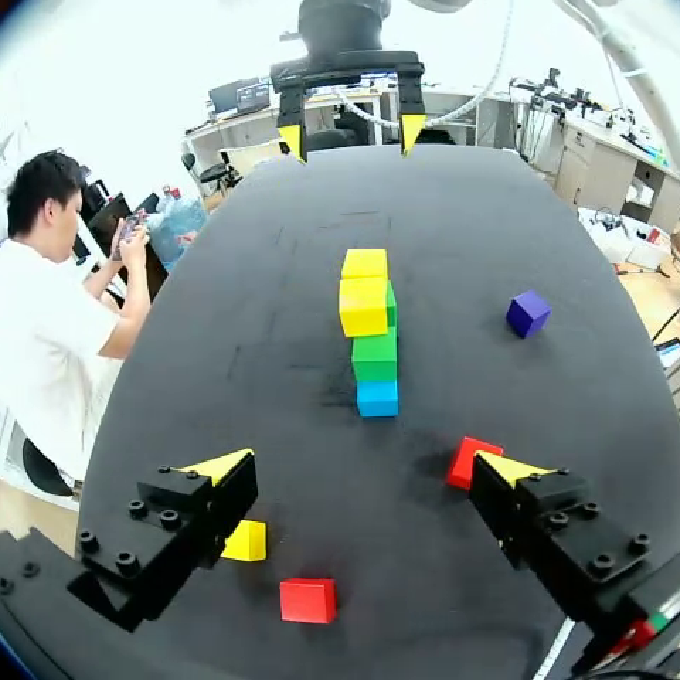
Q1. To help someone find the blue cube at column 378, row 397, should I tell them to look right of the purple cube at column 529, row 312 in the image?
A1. no

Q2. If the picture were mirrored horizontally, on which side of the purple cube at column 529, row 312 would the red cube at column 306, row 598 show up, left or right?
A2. right

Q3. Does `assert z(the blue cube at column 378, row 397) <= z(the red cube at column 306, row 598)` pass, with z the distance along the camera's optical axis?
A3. no

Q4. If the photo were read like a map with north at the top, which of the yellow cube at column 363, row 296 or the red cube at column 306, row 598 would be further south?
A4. the red cube

